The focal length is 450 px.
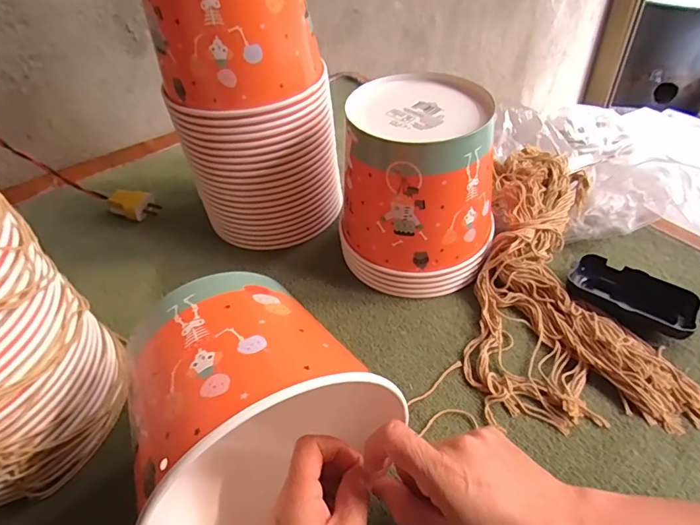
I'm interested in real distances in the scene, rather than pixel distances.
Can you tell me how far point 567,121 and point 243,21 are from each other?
1026 millimetres

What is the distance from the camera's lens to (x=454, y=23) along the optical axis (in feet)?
3.274

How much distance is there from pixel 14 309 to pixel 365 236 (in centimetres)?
27.2

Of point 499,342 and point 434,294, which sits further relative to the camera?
point 434,294

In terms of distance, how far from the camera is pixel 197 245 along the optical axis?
547 mm

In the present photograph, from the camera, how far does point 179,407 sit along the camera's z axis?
0.784ft

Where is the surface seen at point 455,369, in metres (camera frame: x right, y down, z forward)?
(0.094, 0.094, 0.397)

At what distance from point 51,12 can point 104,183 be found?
21.6 cm

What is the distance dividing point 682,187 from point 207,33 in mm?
472

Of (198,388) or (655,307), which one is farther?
(655,307)

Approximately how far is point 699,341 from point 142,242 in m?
0.584

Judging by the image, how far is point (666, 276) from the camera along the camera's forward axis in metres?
0.448

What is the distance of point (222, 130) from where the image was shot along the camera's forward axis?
1.414ft

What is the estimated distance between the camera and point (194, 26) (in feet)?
1.233

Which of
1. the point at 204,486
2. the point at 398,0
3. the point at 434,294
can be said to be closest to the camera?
the point at 204,486

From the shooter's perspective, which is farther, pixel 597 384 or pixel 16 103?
pixel 16 103

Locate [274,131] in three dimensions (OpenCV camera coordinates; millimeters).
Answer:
(-71, -124, 435)

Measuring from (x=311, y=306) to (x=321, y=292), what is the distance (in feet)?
0.067

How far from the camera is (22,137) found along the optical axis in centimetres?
64.7

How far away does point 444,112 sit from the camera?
0.404 m

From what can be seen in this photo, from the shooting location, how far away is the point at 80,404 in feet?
1.183

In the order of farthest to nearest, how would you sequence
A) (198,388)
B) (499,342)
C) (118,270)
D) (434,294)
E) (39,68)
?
1. (39,68)
2. (118,270)
3. (434,294)
4. (499,342)
5. (198,388)

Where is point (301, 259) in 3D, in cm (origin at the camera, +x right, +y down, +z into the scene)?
(-5.4, -0.3, 51.1)
